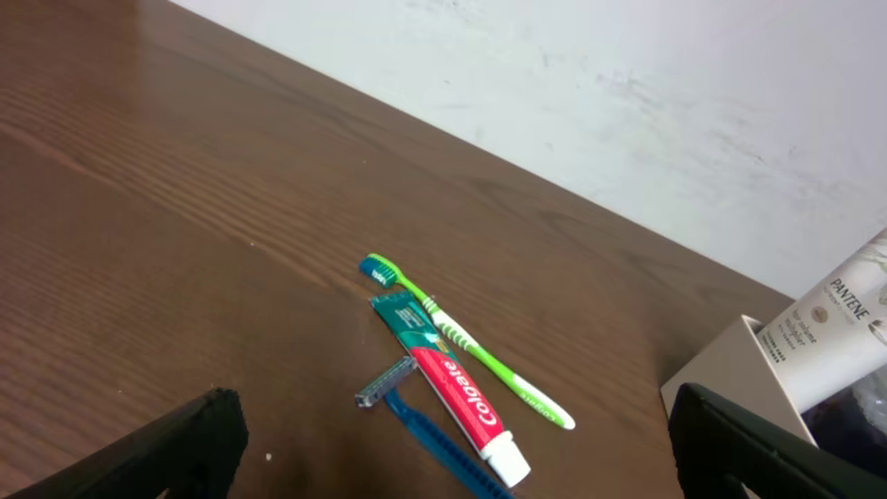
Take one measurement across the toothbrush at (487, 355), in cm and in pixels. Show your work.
True span ≈ 18.3 cm
Edges: (366, 258), (574, 424)
Span in the image = √((574 - 366)² + (424 - 258)²) = 266 px
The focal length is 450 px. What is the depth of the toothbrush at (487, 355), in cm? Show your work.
Distance from the camera = focal length × true span / span in the image = 450 × 18.3 / 266 = 31.0 cm
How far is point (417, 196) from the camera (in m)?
0.45
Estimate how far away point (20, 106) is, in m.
0.34
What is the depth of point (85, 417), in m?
0.20
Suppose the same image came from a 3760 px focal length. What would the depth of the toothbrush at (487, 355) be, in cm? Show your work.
Distance from the camera = focal length × true span / span in the image = 3760 × 18.3 / 266 = 258.7 cm
